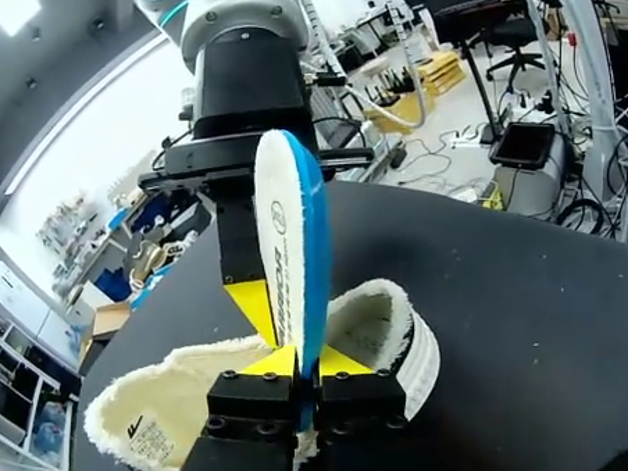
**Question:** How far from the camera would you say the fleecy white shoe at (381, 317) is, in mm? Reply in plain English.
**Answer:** Looking through the camera, the fleecy white shoe at (381, 317) is about 160 millimeters away.

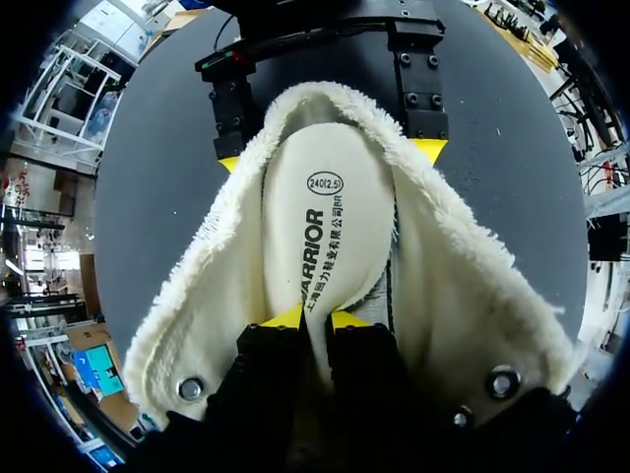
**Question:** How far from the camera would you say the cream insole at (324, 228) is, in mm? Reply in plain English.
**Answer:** Looking through the camera, the cream insole at (324, 228) is about 94 millimeters away.

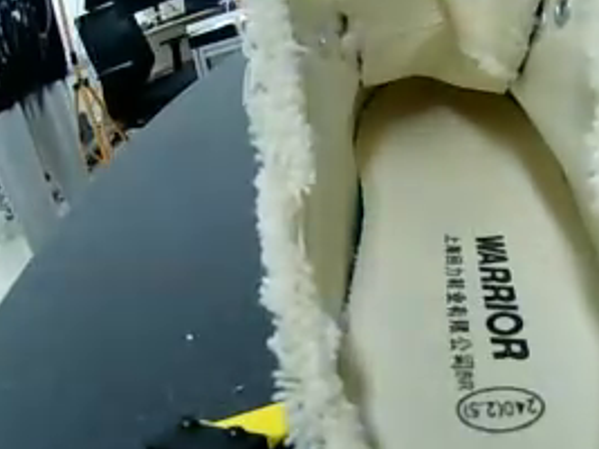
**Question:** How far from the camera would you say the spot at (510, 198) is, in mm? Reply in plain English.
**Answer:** Looking through the camera, the spot at (510, 198) is about 112 millimeters away.

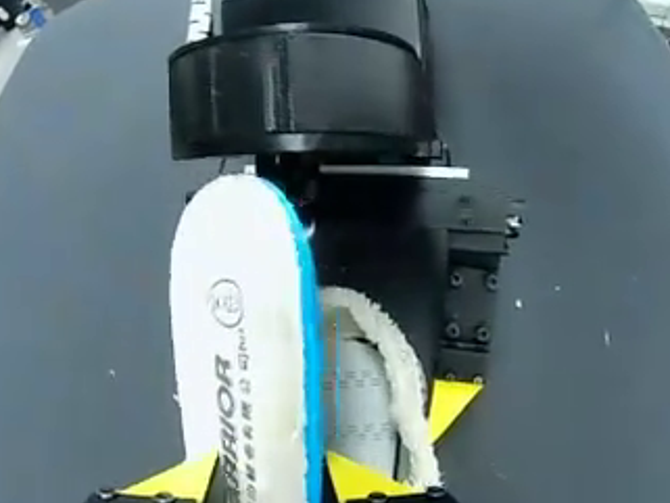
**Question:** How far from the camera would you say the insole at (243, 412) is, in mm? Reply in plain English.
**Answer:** Looking through the camera, the insole at (243, 412) is about 91 millimeters away.

